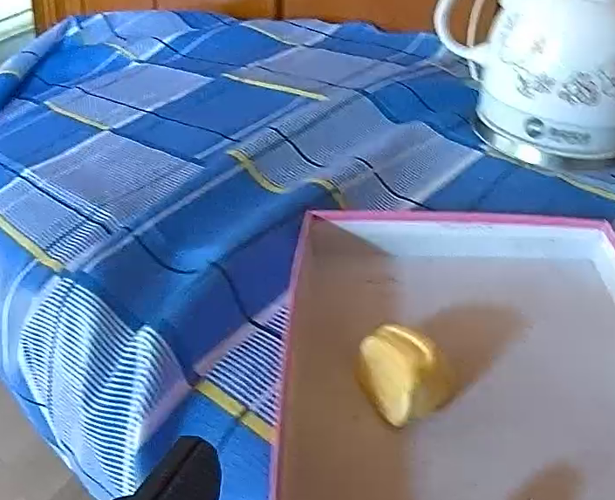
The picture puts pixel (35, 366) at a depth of 304 mm.
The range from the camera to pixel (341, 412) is 230 mm.
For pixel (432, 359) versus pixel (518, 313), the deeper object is pixel (518, 313).
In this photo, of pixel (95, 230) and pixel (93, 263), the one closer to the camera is pixel (93, 263).
